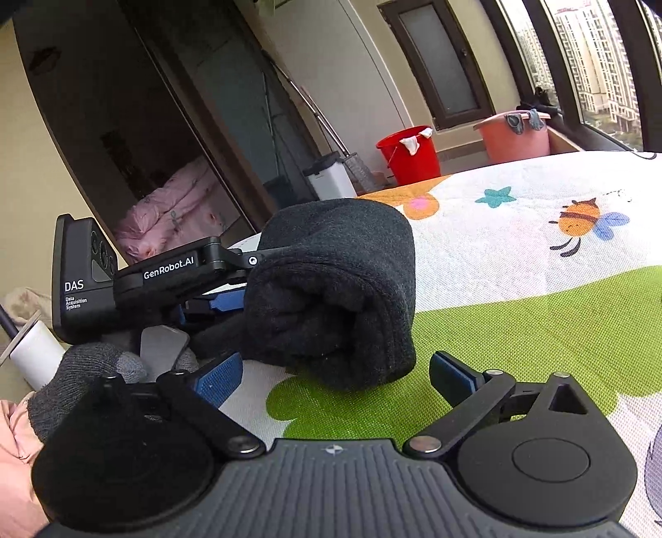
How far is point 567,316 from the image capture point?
0.136m

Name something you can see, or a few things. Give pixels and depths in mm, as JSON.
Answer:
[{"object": "pink quilt", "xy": [174, 207], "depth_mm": 1579}, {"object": "thick roll", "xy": [339, 282], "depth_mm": 139}]

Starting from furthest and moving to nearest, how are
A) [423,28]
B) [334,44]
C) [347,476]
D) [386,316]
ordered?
[334,44]
[423,28]
[386,316]
[347,476]

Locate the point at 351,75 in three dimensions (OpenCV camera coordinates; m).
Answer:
(0.115, -1.352, 1.688)

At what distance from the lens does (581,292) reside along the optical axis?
14.0cm

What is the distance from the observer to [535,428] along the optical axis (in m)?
0.053

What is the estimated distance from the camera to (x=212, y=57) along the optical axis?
157.2 centimetres

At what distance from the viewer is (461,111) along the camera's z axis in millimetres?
1694

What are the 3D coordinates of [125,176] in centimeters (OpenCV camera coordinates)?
(-198.7, -100.3, 231.8)

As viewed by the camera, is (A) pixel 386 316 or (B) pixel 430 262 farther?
(B) pixel 430 262

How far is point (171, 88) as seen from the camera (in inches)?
43.46

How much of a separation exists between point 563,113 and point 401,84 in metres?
1.089

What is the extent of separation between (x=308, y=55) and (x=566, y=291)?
216.4 centimetres

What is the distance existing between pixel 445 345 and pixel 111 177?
3.183 m

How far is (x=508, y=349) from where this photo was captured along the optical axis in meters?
0.144

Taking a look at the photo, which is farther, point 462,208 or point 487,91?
point 487,91

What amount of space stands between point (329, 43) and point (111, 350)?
7.054ft

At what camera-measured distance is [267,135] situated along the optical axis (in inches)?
76.73
